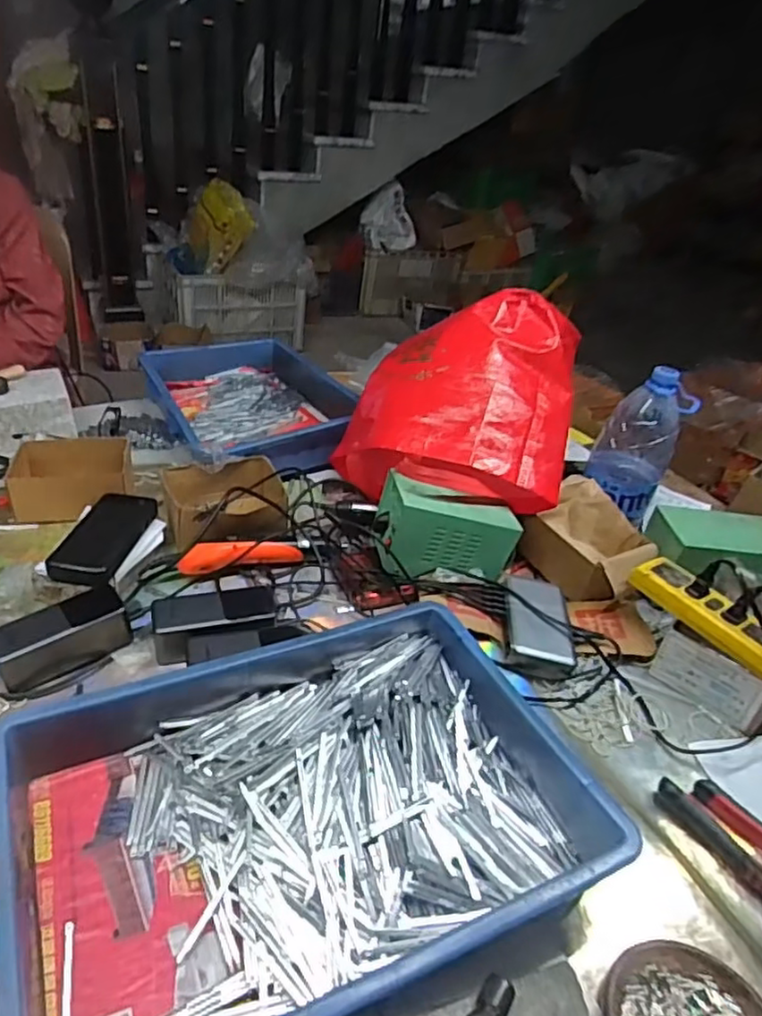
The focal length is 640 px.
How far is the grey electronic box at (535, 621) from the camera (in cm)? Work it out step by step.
Edge pixels: (537, 579), (543, 677)
Real size ≈ 11.7 cm
Size in the image = sqrt((543 - 537)^2 + (677 - 579)^2) = 98 px
Distance = focal length * real size / size in the image = 640 * 11.7 / 98 = 76.4 cm
